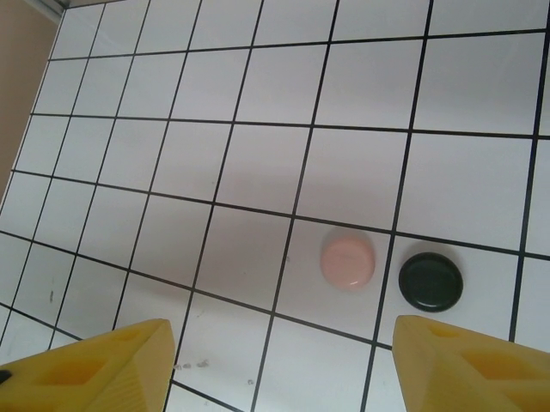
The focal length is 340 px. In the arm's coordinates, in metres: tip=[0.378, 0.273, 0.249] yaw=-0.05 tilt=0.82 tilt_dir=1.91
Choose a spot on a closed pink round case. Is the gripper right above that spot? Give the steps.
Closed pink round case: at (348, 261)
Spot straight below the gripper: (379, 313)
Error right in the image ≈ -0.020 m
Error up in the image ≈ 0.046 m
Image right, in the arm's axes = (cos(yaw), sin(yaw)) = (cos(-0.05), sin(-0.05)) = (0.999, -0.050)
Image up, in the arm's axes = (-sin(yaw), cos(yaw)) = (0.050, 0.999)
Move = error right · image right + error up · image up = -0.020 · (0.999, -0.050) + 0.046 · (0.050, 0.999) = (-0.018, 0.047) m
Target = tip + move = (0.378, 0.273) + (-0.018, 0.047) = (0.360, 0.320) m
Distance to move = √((-0.018)² + 0.047²) = 0.050 m
Lined up (within 0.02 m)? 0.050 ≥ 0.02, so no
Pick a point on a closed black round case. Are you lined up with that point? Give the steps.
Closed black round case: at (430, 281)
Spot straight below the gripper: (379, 313)
Error right in the image ≈ 0.045 m
Error up in the image ≈ 0.025 m
Image right, in the arm's axes = (cos(yaw), sin(yaw)) = (cos(-0.05), sin(-0.05)) = (0.999, -0.050)
Image up, in the arm's axes = (-sin(yaw), cos(yaw)) = (0.050, 0.999)
Move = error right · image right + error up · image up = 0.045 · (0.999, -0.050) + 0.025 · (0.050, 0.999) = (0.046, 0.023) m
Target = tip + move = (0.378, 0.273) + (0.046, 0.023) = (0.424, 0.296) m
Distance to move = √(0.046² + 0.023²) = 0.051 m
Lined up (within 0.02 m)? 0.051 ≥ 0.02, so no
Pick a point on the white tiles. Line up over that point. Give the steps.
White tiles: at (215, 155)
Spot straight below the gripper: (379, 313)
Error right in the image ≈ -0.171 m
Error up in the image ≈ 0.182 m
Image right, in the arm's axes = (cos(yaw), sin(yaw)) = (cos(-0.05), sin(-0.05)) = (0.999, -0.050)
Image up, in the arm's axes = (-sin(yaw), cos(yaw)) = (0.050, 0.999)
Move = error right · image right + error up · image up = -0.171 · (0.999, -0.050) + 0.182 · (0.050, 0.999) = (-0.162, 0.190) m
Target = tip + move = (0.378, 0.273) + (-0.162, 0.190) = (0.216, 0.463) m
Distance to move = √((-0.162)² + 0.190²) = 0.250 m
Lined up before moving (within 0.02 m)? 0.250 ≥ 0.02, so no
